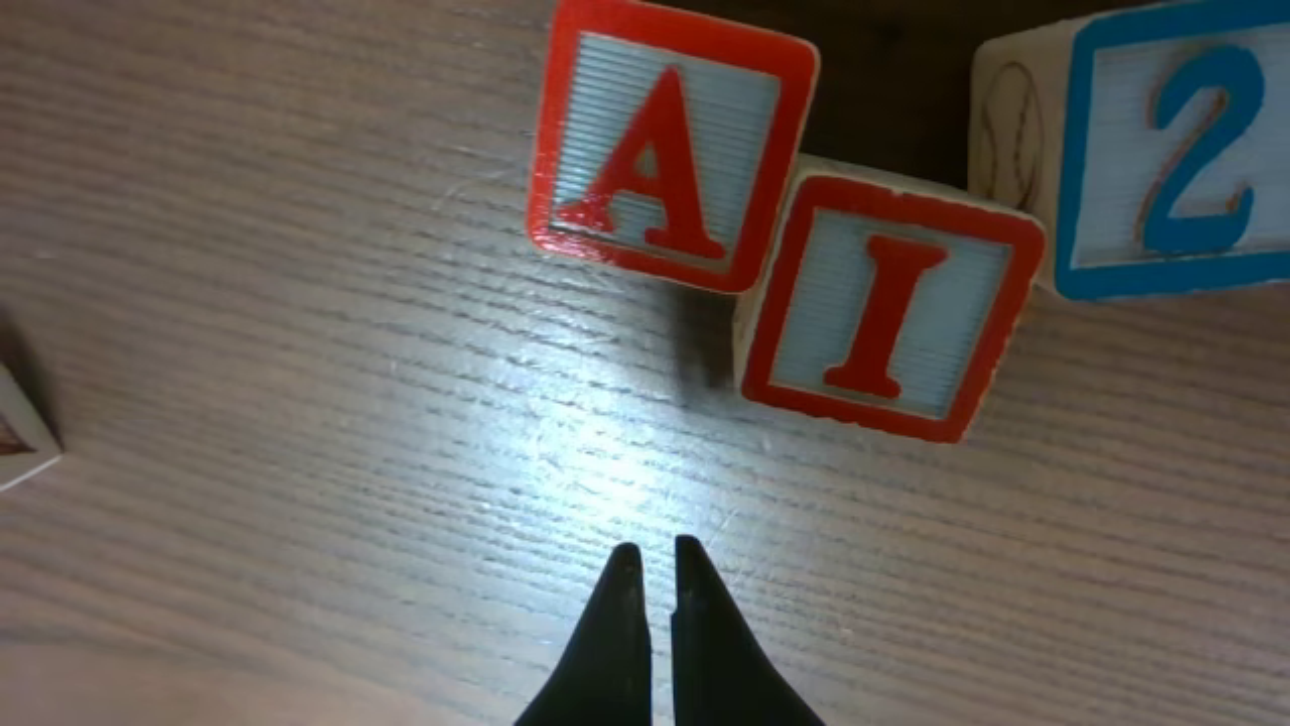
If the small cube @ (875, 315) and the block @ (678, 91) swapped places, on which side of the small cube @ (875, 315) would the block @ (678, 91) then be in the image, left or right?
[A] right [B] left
A
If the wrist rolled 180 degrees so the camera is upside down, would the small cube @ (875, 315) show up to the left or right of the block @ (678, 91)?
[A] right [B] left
B
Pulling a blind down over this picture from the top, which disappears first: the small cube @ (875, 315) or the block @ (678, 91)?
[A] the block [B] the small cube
A
